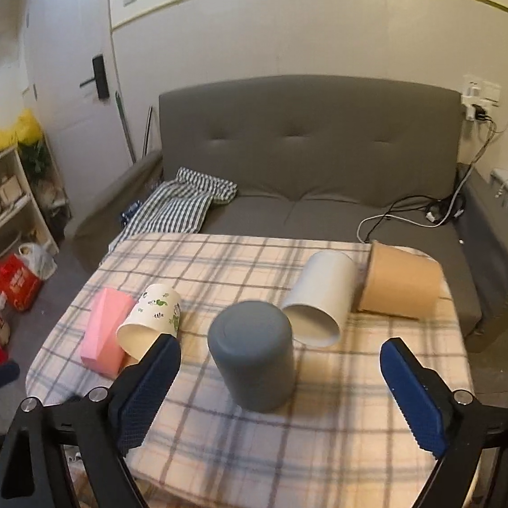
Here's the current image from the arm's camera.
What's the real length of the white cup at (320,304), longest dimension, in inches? 4.6 inches
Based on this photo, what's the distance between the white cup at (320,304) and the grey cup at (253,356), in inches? 3.8 inches
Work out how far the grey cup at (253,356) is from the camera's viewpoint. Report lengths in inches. 7.5 inches
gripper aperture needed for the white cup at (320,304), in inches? 2.6 inches
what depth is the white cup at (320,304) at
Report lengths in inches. 10.4 inches
